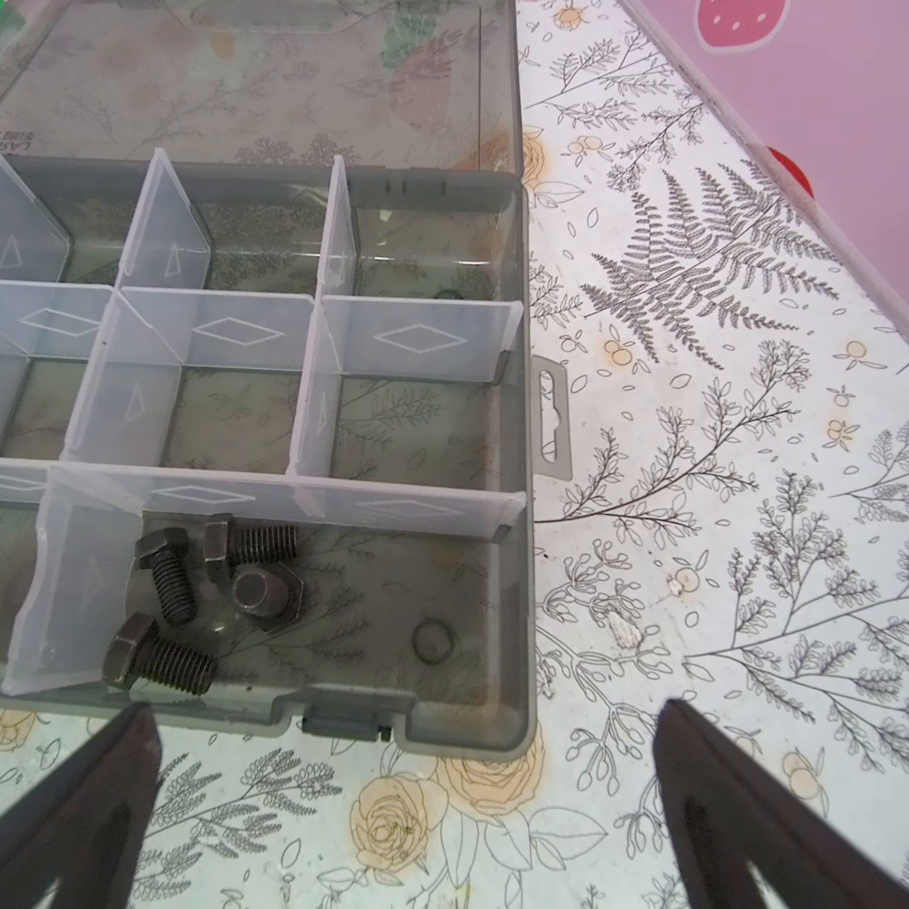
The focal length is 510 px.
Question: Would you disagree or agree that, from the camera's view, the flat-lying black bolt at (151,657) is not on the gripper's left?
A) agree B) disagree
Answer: B

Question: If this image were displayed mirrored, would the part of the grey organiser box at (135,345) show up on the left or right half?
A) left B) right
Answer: B

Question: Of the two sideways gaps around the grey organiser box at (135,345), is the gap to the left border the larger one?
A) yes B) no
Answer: B

